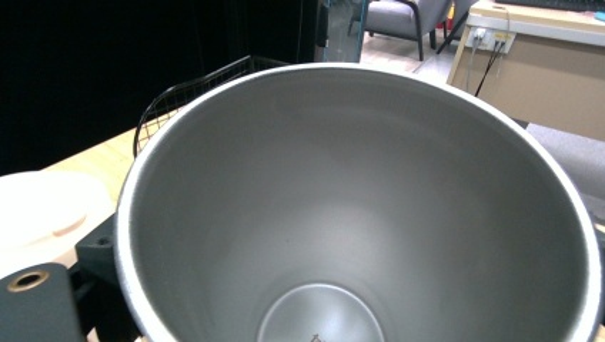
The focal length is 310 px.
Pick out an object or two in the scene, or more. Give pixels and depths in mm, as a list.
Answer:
- cup (357,207): 158 mm

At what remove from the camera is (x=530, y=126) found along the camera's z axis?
83.34 inches

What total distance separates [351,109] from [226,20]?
1.37 meters

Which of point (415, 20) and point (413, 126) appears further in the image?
point (415, 20)

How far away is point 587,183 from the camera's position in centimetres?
167.8

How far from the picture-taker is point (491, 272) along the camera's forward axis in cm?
9.1

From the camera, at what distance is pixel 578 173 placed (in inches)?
68.54

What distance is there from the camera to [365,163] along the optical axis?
14.1 cm

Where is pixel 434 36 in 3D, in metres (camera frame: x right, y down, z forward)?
(1.535, -1.559, 3.572)

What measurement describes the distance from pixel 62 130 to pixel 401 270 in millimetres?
1160

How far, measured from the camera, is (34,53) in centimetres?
85.1

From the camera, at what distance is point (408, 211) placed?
0.14m

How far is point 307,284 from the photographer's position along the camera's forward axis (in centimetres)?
17.0

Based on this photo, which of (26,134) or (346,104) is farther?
(26,134)

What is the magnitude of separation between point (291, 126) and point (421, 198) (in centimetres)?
6.1

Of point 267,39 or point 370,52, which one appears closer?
point 267,39

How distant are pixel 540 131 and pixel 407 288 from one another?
2519 millimetres

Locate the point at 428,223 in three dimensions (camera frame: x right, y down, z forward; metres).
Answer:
(0.052, 0.022, 0.128)
